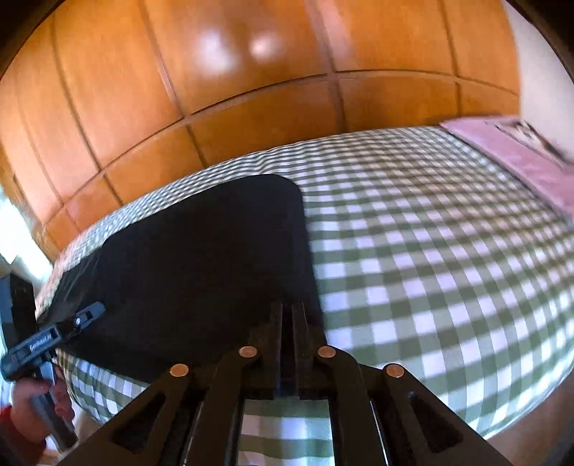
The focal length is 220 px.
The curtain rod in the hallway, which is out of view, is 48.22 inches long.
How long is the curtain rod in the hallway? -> 48.22 inches
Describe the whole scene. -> A black piece of cloth lies on a bed with a green and white checked cover, and a shiny orange-brown wooden headboard runs along the back. A dark gripper reaches in from the bottom, and part of a hand holding a dark device shows at the left edge. A pink cloth lies at the far right of the bed.
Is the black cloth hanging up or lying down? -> Lying down
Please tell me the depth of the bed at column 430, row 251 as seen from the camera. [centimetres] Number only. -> 17.0
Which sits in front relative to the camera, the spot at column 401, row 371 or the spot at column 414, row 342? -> spot at column 401, row 371
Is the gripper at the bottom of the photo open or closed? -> Closed, or nearly so
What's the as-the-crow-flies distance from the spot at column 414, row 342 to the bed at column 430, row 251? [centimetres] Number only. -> 8.9
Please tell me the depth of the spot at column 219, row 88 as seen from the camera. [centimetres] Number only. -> 43.6
